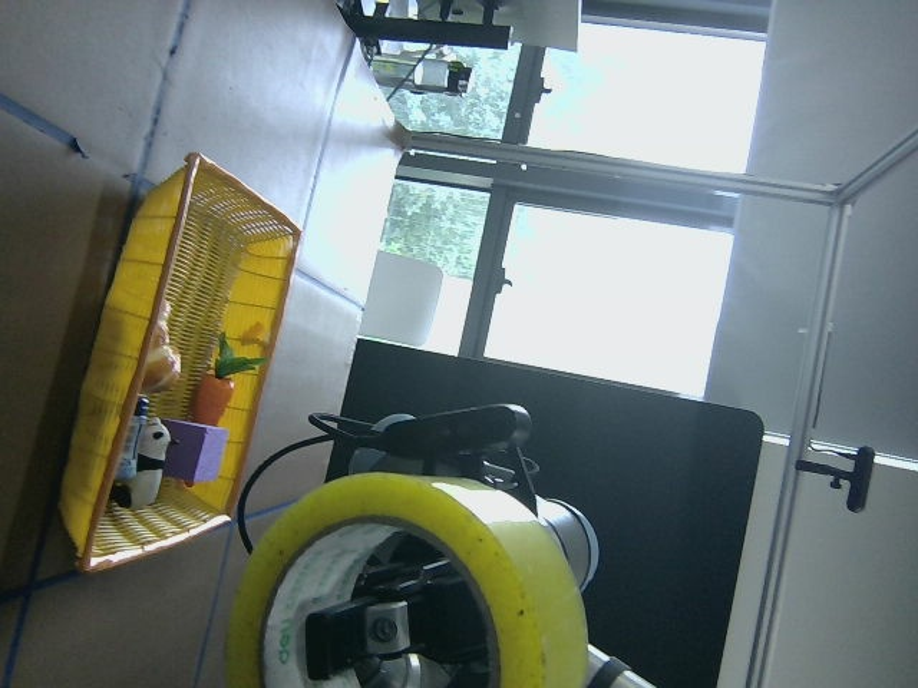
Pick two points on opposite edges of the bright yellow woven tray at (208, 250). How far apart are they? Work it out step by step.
Physical span ≈ 39.1 cm
Edge pixels: (131, 557), (225, 172)
Span in pixels = √((225 - 131)² + (557 - 172)²) = 396 px
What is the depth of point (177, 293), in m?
0.735
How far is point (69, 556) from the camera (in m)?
0.651
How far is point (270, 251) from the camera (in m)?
0.876
